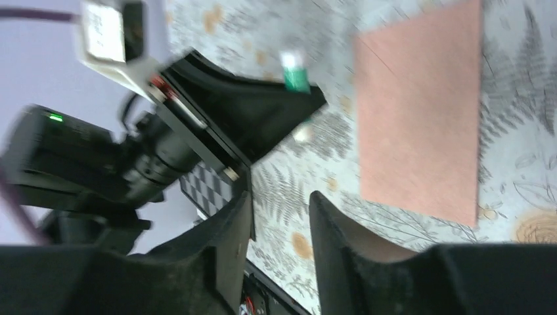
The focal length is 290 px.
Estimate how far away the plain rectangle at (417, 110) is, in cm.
25.1
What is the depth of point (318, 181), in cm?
35.7
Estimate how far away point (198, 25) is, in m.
0.543
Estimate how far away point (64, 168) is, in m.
0.200
